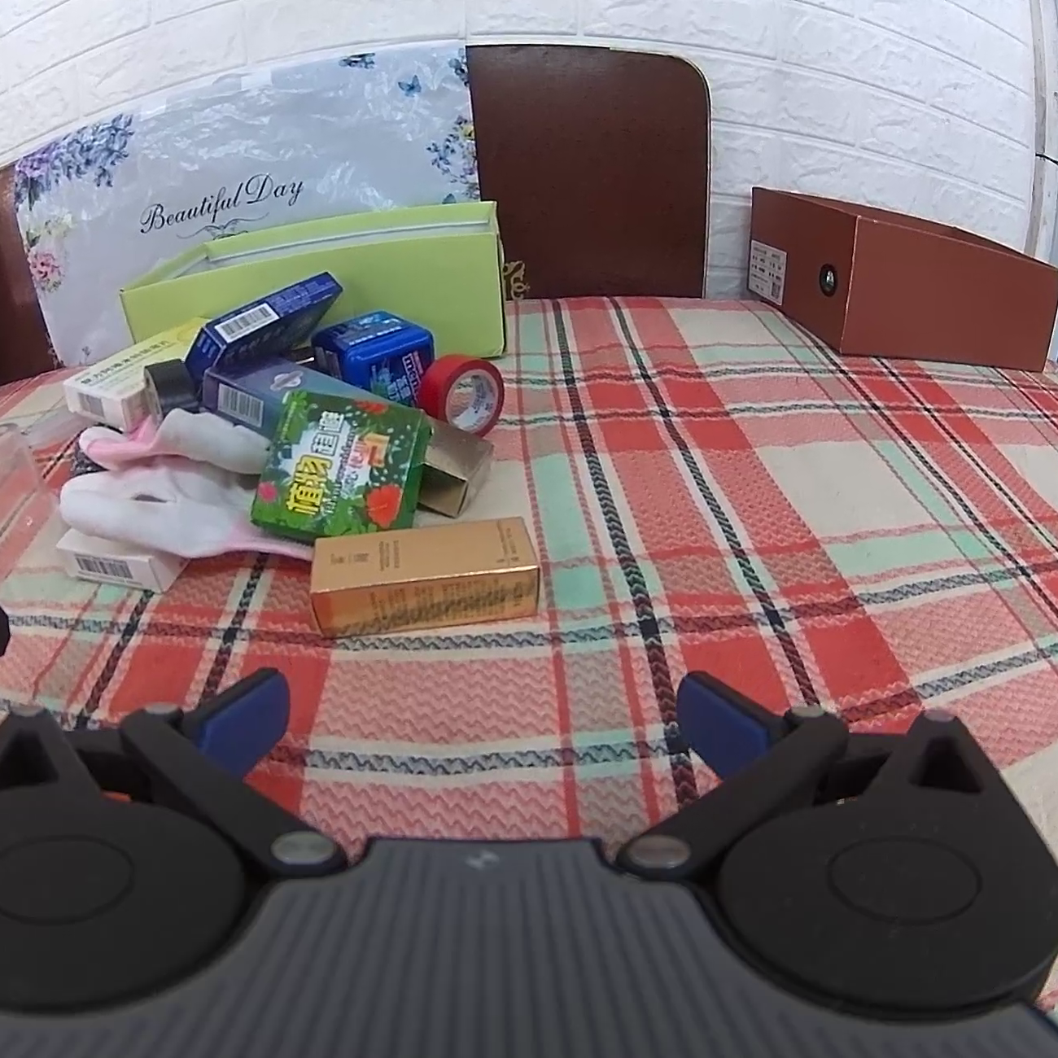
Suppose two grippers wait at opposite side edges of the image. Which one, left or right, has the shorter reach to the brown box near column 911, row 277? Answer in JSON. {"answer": "right"}
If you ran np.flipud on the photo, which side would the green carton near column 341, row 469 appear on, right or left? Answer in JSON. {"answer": "left"}
